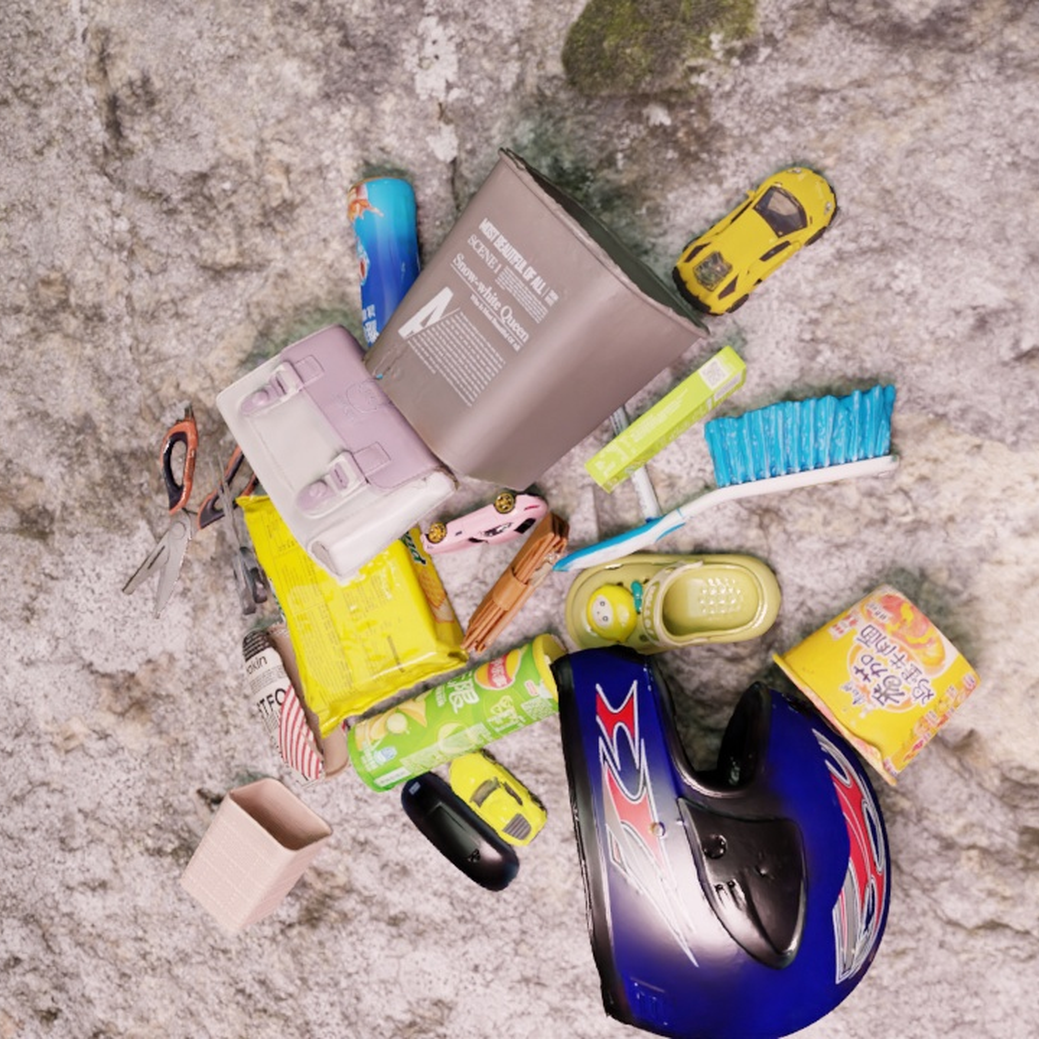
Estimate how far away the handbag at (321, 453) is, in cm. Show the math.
Edge pixels: (268, 359), (396, 538)
True size across the line of sight ≈ 19.8 cm
Size in the image = √((396 - 268)² + (538 - 359)²) = 220 px
Focal length ≈ 1320 px
Distance = focal length · true size / size in the image = 1320 · 19.8 / 220 = 118.8 cm
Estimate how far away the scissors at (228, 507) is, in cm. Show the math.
Edge pixels: (233, 447), (251, 615)
True size across the line of sight ≈ 16.4 cm
Size in the image = √((251 - 233)² + (615 - 447)²) = 169 px
Distance = focal length · true size / size in the image = 1320 · 16.4 / 169 = 128.1 cm
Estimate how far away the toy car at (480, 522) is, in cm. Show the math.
Edge pixels: (428, 551), (543, 497)
True size across the line of sight ≈ 11.7 cm
Size in the image = √((543 - 428)² + (551 - 497)²) = 127 px
Distance = focal length · true size / size in the image = 1320 · 11.7 / 127 = 121.6 cm
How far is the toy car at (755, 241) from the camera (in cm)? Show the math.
Edge pixels: (685, 299), (824, 177)
True size across the line of sight ≈ 16.0 cm
Size in the image = √((824 - 685)² + (299 - 177)²) = 185 px
Distance = focal length · true size / size in the image = 1320 · 16.0 / 185 = 114.2 cm
